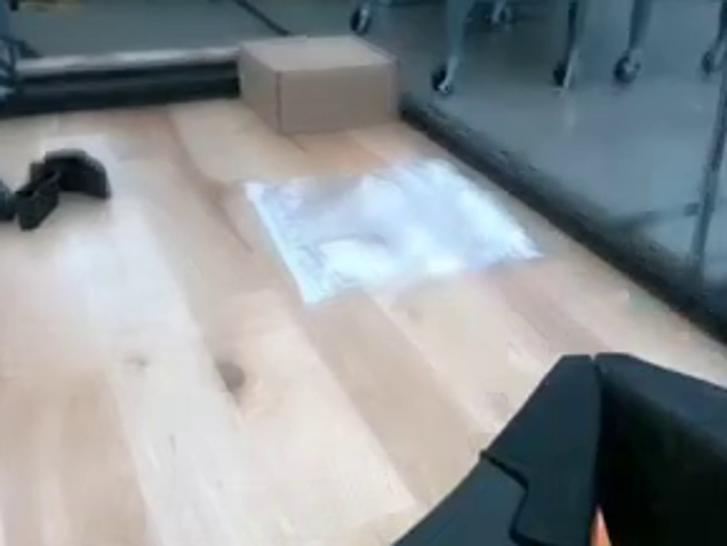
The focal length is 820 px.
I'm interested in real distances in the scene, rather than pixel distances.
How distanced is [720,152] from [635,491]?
1.525m

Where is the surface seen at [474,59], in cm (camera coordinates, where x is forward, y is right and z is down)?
(381.2, 52.8, -101.5)

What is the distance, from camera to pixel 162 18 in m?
4.219

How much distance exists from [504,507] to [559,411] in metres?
0.021

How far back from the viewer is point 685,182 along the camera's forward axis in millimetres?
2506

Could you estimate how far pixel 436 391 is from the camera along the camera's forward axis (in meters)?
0.366

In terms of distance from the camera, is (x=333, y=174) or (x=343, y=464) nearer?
(x=343, y=464)

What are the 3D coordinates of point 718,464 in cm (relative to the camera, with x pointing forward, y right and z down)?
(6.0, 2.7, 1.5)

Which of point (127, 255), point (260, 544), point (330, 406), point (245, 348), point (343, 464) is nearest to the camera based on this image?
point (260, 544)

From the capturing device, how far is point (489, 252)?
1.570 feet

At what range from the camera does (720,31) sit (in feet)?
12.665

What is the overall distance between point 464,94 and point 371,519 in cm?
318.5

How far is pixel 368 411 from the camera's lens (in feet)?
1.166

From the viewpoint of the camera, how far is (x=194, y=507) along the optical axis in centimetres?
31.1

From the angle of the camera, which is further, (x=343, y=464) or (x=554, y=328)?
(x=554, y=328)

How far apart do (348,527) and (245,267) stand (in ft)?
0.670

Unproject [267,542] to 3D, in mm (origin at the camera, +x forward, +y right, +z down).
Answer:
(294, -31, 92)

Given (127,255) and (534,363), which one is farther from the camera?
(127,255)

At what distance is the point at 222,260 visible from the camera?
480 mm

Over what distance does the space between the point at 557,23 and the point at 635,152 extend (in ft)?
6.361

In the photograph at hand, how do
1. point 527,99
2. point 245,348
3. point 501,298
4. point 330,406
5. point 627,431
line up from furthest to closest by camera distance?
point 527,99
point 501,298
point 245,348
point 330,406
point 627,431

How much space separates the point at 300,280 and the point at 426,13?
4.401 meters

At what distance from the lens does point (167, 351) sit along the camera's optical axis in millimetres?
400
